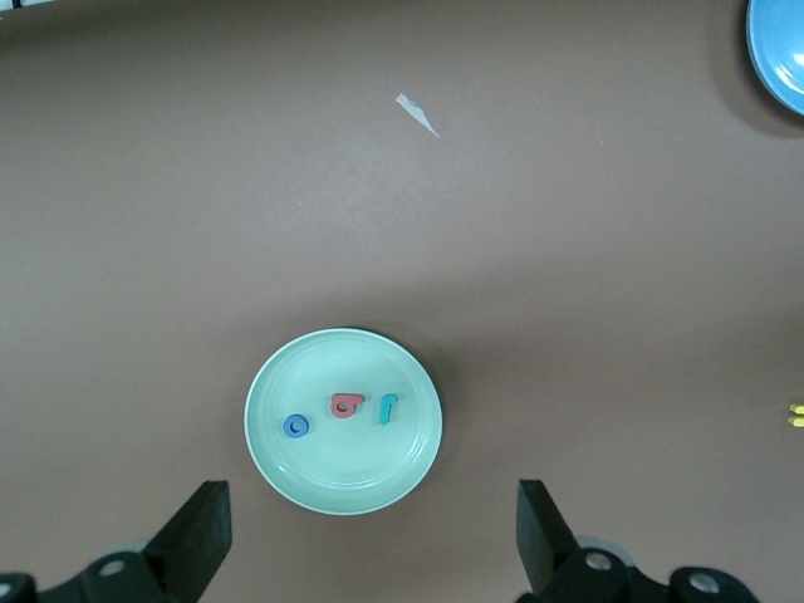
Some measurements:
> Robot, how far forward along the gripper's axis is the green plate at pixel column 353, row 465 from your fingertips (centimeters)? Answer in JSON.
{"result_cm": 34.5}
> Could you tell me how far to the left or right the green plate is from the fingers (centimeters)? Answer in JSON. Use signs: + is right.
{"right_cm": -4.6}
